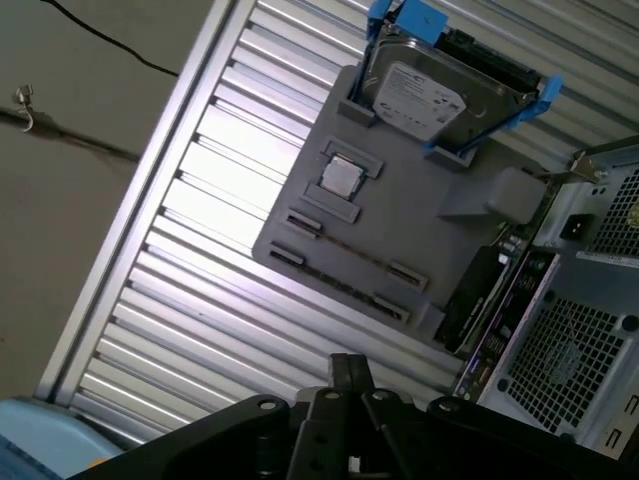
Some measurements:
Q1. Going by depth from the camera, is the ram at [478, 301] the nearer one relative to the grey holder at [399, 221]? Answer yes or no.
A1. yes

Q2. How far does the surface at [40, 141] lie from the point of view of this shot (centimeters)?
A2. 112.6 cm

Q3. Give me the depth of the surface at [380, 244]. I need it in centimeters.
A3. 37.7 cm

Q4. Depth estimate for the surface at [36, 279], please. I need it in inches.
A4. 45.4 in

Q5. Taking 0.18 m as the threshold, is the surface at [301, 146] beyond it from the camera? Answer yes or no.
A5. yes

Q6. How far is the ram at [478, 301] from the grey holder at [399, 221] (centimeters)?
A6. 10.6 cm

